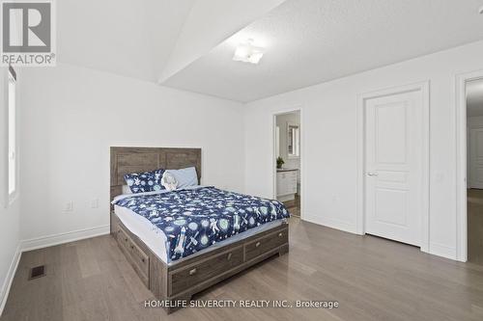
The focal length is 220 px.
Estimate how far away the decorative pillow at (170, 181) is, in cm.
349.4
